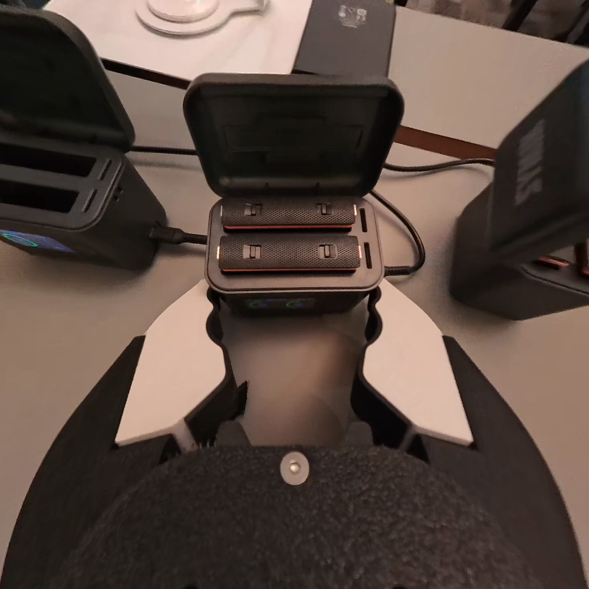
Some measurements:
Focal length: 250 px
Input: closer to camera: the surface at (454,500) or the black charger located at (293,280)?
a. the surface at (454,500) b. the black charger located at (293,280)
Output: a
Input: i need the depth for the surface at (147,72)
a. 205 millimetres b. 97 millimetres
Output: a
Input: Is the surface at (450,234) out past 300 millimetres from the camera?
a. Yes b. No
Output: b
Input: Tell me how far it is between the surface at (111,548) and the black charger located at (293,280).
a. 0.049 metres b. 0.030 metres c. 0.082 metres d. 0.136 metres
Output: c
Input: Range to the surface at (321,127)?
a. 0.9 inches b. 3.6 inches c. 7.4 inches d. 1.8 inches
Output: b
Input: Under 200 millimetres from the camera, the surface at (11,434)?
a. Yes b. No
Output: a
